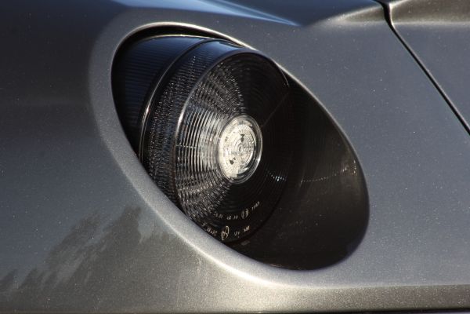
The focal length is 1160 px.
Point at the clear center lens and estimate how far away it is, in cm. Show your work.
Location: (240, 148)
Edge pixels: (235, 182), (244, 115)
Size in the image = √((244 - 235)² + (182 - 115)²) = 68 px
True size ≈ 4.2 cm
Distance from the camera = focal length × true size / size in the image = 1160 × 4.2 / 68 = 71.6 cm
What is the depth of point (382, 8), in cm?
84.4
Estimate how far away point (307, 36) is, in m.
0.805
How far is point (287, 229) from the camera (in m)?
0.775
